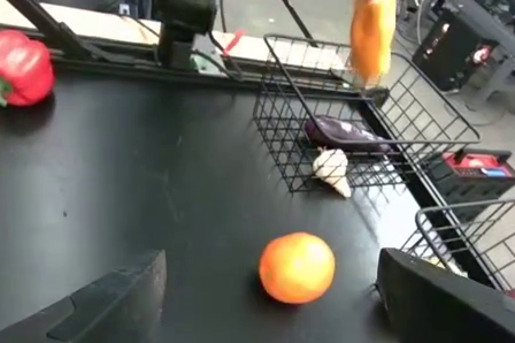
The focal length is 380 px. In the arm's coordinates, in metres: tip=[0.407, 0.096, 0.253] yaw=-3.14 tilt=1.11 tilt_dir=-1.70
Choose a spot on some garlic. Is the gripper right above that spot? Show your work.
Garlic: pixel (331, 168)
Where the gripper would land: below the picture
Error right in the picture ~ 0.174 m
Error up in the picture ~ 0.332 m
Picture right, in the arm's axes = (cos(yaw), sin(yaw)) = (cos(-3.14), sin(-3.14)) = (-1.000, -0.002)
Picture up, in the arm's axes = (-sin(yaw), cos(yaw)) = (0.002, -1.000)
Move = error right * picture right + error up * picture up = 0.174 * (-1.000, -0.002) + 0.332 * (0.002, -1.000) = (-0.173, -0.332) m
Goal = tip + move = (0.407, 0.096) + (-0.173, -0.332) = (0.234, -0.236) m
Length of the move = sqrt((-0.173)**2 + (-0.332)**2) = 0.374 m
Lined up (within 0.02 m)? 0.374 >= 0.02, so no
